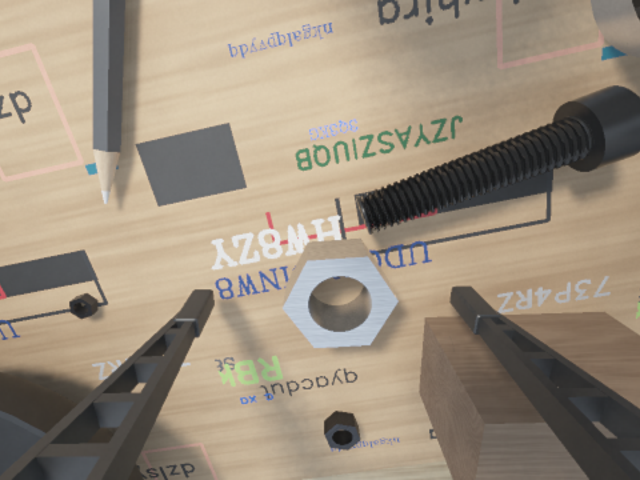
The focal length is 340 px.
Q1. From the wrist camera, does the bolt at <568, 140> show up left or right of the gripper? Use a full sentence.
A1. Relative to the gripper, the bolt at <568, 140> is on the right.

Q2. Looking through the wrist camera, do I go up or down to face the nut at <342, 436> head-on? Use a full sentence.
A2. To aim directly at the nut at <342, 436>, the end effector must shift, in its own camera frame, down.

Q3. sideways move needed to align with the block at <512, 431>, in cm? Use a full sentence.
A3. Centering the tool tip on the block at <512, 431> calls for a sideways translation of 5.1 centimeters right.

Q4. Please give the horizontal and the vertical move that line up the jaws with the nut at <350, 315>. Report lengths in cm. Use a full sentence.
A4. The lateral and vertical move bringing the gripper in line with the nut at <350, 315> is 0.8 centimeters right and 1.0 centimeters down.

Q5. Side offset from my fingertips to the nut at <80, 310>, in cm? Use a full sentence.
A5. The side offset from the fingertips to the nut at <80, 310> works out to 11.3 centimeters left.

Q6. Could you work out how far sideways the hand has to go to line up with the nut at <342, 436>, in cm? Use a full sentence.
A6. Relative to the jaws, the side-to-side position of the nut at <342, 436> is 0.8 centimeters right.

Q7. Move the jaws to point at the pencil at <107, 88>: how far each way, in cm? Use a full sentence.
A7. Before approaching the pencil at <107, 88>, the arm must first move 7.8 centimeters left and 7.8 centimeters up.

